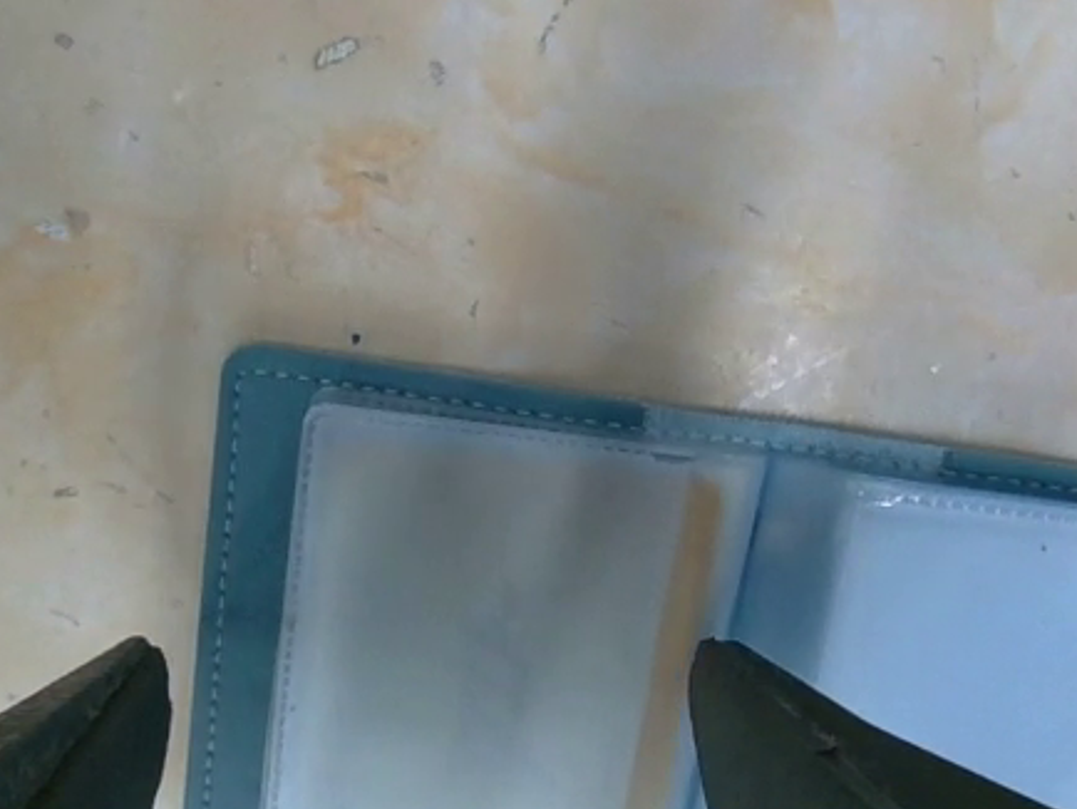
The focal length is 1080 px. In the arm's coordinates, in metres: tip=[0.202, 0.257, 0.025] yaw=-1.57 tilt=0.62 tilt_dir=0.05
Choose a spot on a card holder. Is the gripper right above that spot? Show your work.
Card holder: pixel (487, 547)
Spot straight below the gripper: (436, 640)
Gap right in the image ≈ 0.007 m
Gap up in the image ≈ 0.014 m
Image right, in the arm's axes = (cos(yaw), sin(yaw)) = (cos(-1.57), sin(-1.57)) = (0.001, -1.000)
Image up, in the arm's axes = (-sin(yaw), cos(yaw)) = (1.000, 0.001)
Move = gap right · image right + gap up · image up = 0.007 · (0.001, -1.000) + 0.014 · (1.000, 0.001) = (0.014, -0.007) m
Target = tip + move = (0.202, 0.257) + (0.014, -0.007) = (0.216, 0.250) m
Length of the move = √(0.014² + (-0.007)²) = 0.016 m
Lined up (within 0.02 m)? 0.016 < 0.02, so yes
